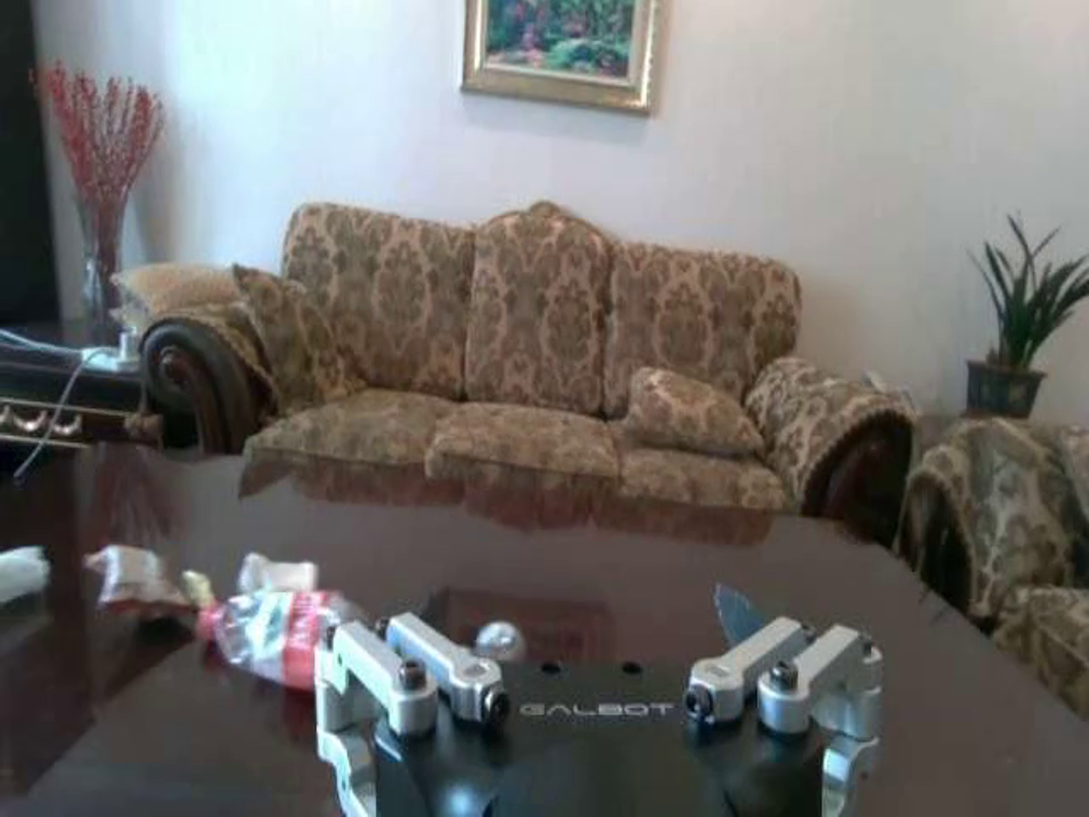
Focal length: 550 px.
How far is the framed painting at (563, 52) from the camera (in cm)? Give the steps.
Actual span ~ 77.1 cm
Endpoints: (464, 47), (655, 57)
Span in pixels = sqrt((655 - 464)**2 + (57 - 47)**2) = 191 px
Distance = focal length * actual span / span in pixels = 550 * 77.1 / 191 = 222.0 cm
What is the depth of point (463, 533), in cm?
96.9
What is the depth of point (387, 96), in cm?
228.3
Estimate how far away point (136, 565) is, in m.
0.637
